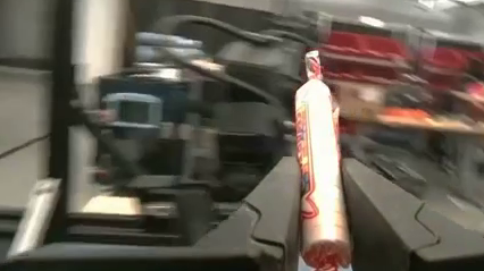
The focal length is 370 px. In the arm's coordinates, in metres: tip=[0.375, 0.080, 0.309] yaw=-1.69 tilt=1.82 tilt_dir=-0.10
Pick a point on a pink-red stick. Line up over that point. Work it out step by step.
Pink-red stick: pixel (315, 147)
Where the gripper would land: (321, 171)
Error right in the picture ≈ -0.003 m
Error up in the picture ≈ -0.003 m
Picture right, in the arm's axes = (cos(yaw), sin(yaw)) = (cos(-1.69), sin(-1.69)) = (-0.119, -0.993)
Picture up, in the arm's axes = (-sin(yaw), cos(yaw)) = (0.993, -0.119)
Move = error right * picture right + error up * picture up = -0.003 * (-0.119, -0.993) + (-0.003) * (0.993, -0.119) = (-0.003, 0.003) m
Goal = tip + move = (0.375, 0.080) + (-0.003, 0.003) = (0.372, 0.083) m
Length of the move = sqrt((-0.003)^2 + 0.003^2) = 0.004 m
Lined up before the move (within 0.02 m)? 0.004 < 0.02, so yes
